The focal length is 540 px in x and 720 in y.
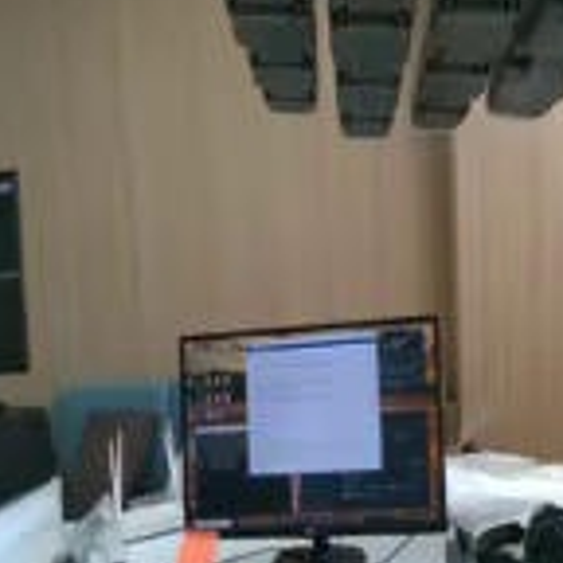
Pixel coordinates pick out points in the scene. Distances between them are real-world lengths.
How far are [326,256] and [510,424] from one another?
3.709 ft

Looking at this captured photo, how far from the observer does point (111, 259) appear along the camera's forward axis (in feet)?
9.738

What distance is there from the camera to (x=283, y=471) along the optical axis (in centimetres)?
108.0

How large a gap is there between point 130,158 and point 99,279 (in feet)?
1.680

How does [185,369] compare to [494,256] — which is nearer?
[185,369]

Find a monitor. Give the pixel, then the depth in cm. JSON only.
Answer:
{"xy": [314, 432], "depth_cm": 107.2}

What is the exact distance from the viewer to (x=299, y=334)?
1.101 m

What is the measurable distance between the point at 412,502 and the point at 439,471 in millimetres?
71

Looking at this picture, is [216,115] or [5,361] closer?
[5,361]

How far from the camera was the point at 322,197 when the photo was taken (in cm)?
283.4

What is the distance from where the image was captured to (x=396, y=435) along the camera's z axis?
1.032 m

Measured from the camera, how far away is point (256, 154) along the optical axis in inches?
113.44

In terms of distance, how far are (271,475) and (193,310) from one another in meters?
1.889

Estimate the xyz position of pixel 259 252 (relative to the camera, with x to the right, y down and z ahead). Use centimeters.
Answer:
(-10.7, -11.2, 287.4)

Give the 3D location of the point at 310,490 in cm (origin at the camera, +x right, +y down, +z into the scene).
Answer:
(5.9, 31.9, 106.3)

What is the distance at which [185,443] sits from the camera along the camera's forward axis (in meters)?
1.135

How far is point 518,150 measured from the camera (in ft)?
8.267

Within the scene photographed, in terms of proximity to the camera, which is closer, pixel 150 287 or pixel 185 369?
pixel 185 369
